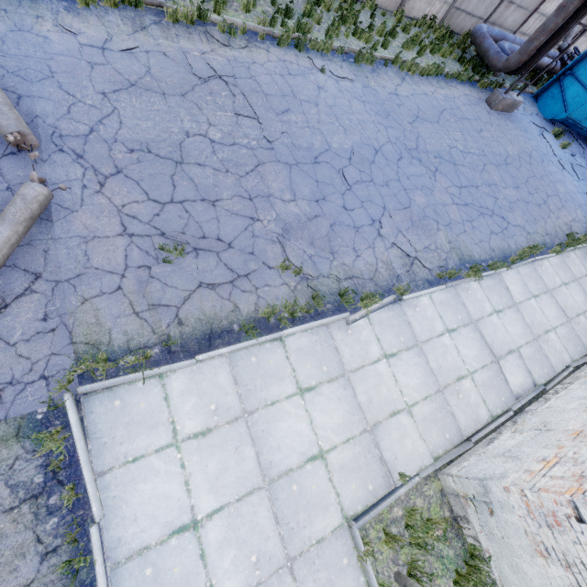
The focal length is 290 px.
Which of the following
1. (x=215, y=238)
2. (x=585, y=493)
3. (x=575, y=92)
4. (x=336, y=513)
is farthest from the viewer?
(x=575, y=92)

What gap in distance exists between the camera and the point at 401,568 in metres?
4.50

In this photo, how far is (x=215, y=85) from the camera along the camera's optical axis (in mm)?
7211

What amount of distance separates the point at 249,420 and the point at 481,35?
60.1 feet

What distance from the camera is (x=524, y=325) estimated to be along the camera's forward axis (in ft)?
26.1

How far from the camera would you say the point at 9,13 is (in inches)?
230

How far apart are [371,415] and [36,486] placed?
4787mm

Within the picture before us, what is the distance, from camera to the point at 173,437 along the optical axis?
4094mm

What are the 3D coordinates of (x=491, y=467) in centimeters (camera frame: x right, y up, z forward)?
(329, -289, 488)

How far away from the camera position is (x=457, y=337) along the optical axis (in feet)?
22.5

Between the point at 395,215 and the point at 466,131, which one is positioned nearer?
the point at 395,215

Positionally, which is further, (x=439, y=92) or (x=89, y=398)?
(x=439, y=92)

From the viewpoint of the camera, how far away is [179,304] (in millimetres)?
4828

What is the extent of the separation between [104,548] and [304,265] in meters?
5.03

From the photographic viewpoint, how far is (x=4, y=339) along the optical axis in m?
3.84

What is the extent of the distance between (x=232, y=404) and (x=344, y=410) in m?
1.97

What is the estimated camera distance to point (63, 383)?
388cm

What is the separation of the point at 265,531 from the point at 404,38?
1756cm

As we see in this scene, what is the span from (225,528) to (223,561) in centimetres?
34

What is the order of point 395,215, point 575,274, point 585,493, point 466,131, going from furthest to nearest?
point 466,131 → point 575,274 → point 395,215 → point 585,493

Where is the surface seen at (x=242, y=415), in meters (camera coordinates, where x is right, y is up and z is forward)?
(-0.78, -1.89, 4.52)

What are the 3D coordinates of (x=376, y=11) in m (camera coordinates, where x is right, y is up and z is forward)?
(3.62, 12.29, 12.79)

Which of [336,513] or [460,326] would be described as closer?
[336,513]
